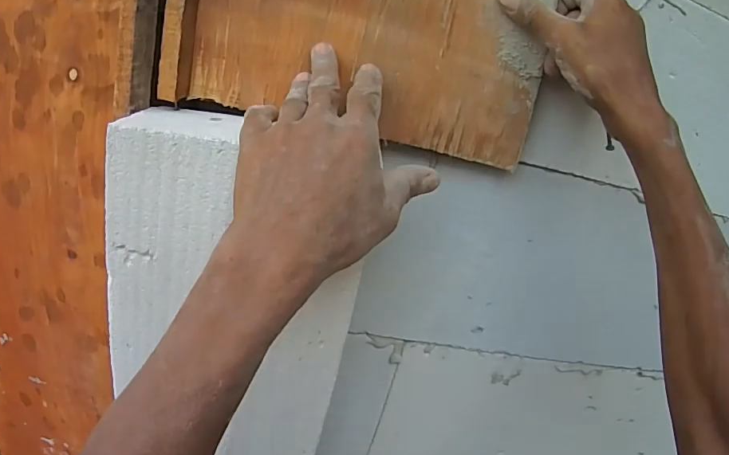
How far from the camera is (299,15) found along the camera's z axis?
370 millimetres

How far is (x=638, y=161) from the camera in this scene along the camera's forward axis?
0.996ft

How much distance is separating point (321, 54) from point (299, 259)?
187mm

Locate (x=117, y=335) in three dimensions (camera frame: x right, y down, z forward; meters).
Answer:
(-0.210, 0.094, 0.378)

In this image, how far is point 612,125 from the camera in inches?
12.35

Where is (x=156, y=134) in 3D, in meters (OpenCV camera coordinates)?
(-0.143, -0.066, 0.318)

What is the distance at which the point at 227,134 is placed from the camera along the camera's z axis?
1.082 feet

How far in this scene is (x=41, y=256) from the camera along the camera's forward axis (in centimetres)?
45.0

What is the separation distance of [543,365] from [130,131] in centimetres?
46.8

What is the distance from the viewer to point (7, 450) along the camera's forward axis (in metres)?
0.589

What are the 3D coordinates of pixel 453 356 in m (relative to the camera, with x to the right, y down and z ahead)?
(0.096, 0.134, 0.504)

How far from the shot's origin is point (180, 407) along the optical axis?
0.221 m

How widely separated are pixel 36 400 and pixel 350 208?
55.7cm

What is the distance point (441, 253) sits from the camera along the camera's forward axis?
462 millimetres

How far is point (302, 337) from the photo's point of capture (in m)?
0.376

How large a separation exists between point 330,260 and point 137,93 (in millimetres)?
234
